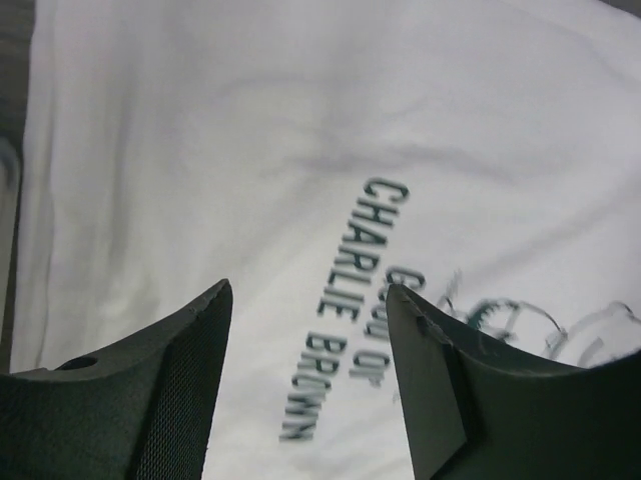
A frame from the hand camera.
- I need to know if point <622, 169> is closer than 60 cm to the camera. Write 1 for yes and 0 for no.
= 1
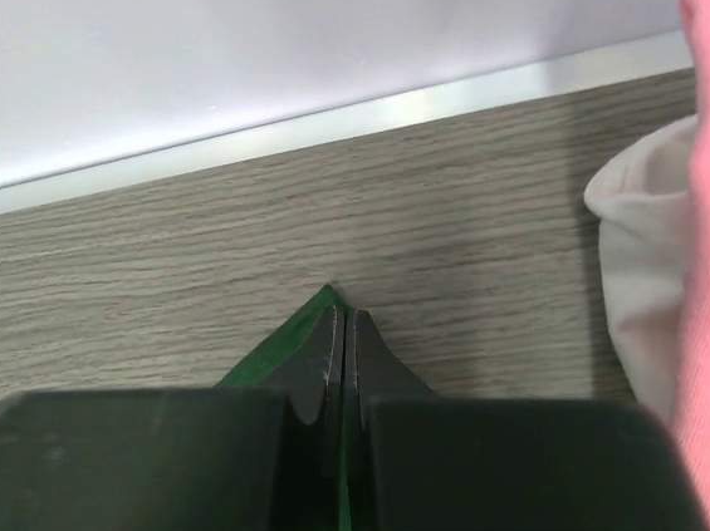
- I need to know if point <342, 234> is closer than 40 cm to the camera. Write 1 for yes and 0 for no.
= 1
